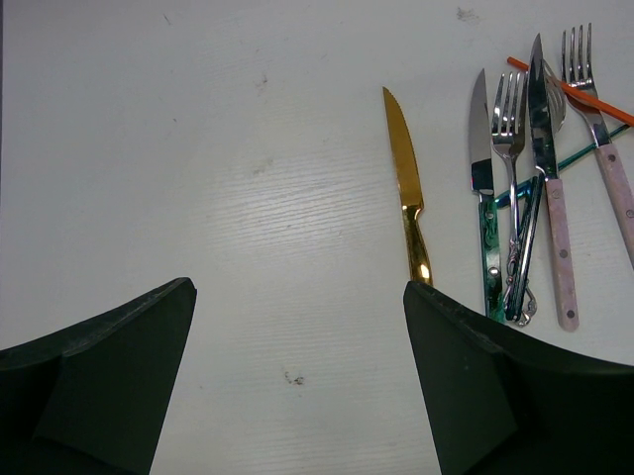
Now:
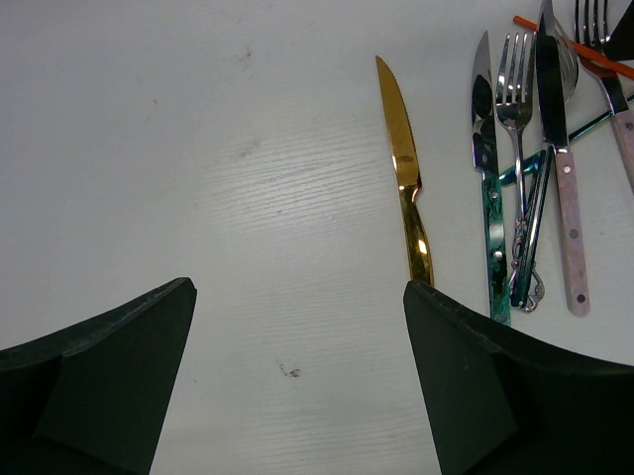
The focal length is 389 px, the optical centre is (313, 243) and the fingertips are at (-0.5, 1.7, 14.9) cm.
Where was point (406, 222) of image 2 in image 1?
[409, 239]
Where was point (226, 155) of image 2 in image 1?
[240, 172]
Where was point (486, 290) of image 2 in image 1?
[483, 304]
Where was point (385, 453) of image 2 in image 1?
[385, 461]
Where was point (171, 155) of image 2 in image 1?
[187, 170]
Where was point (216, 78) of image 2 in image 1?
[233, 101]
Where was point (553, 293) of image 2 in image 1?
[545, 309]
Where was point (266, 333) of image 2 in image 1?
[272, 342]
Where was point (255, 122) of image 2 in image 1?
[268, 142]
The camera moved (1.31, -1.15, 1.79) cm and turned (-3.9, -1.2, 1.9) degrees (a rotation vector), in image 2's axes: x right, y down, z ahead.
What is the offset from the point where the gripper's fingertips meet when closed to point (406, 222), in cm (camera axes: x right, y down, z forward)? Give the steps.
In image 1: (409, 239)
Lens distortion: small
With the camera's turn undone = (409, 239) rotated by (3.9, 1.2, -1.9) degrees = (417, 209)
Parallax in y = 209 - 222 = -13 px
Pixels from centre = 209 - 243 = -34 px
Depth = (focal length * move down - pixels from centre * move ahead) / parallax = (389 * (-1.15) - (-34) * 1.79) / (-13) = (-447.35 - (-60.86)) / (-13) = -386.49 / (-13) = 29.7 cm
Right of the camera = (x - centre x) * depth / focal length = (406 - 313) * 29.7 / 389 = 7.1 cm
Down from the camera = (y - centre y) * depth / focal length = (222 - 243) * 29.7 / 389 = -1.6 cm
From the fingertips = (right, down, depth) - fingertips = (7.1, -1.6, 29.7) - (-0.5, 1.7, 14.9) = (7.6, -3.3, 14.8) cm
Between the fingers? no
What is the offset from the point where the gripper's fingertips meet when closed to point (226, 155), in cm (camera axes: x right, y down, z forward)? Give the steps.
In image 1: (240, 172)
Lens distortion: small
With the camera's turn undone = (240, 172) rotated by (3.9, 1.2, -1.9) degrees = (245, 147)
Parallax in x = 245 - 226 = 19 px
Pixels from centre = 245 - 313 = -68 px
Depth = (focal length * move right - pixels from centre * move ahead) / parallax = (389 * 1.31 - (-68) * 1.79) / 19 = (509.59 - (-121.72)) / 19 = 631.31 / 19 = 33.2 cm
Right of the camera = (x - centre x) * depth / focal length = (226 - 313) * 33.2 / 389 = -7.4 cm
Down from the camera = (y - centre y) * depth / focal length = (155 - 243) * 33.2 / 389 = -7.5 cm
From the fingertips = (right, down, depth) - fingertips = (-7.4, -7.5, 33.2) - (-0.5, 1.7, 14.9) = (-6.9, -9.2, 18.3) cm
Between the fingers? no
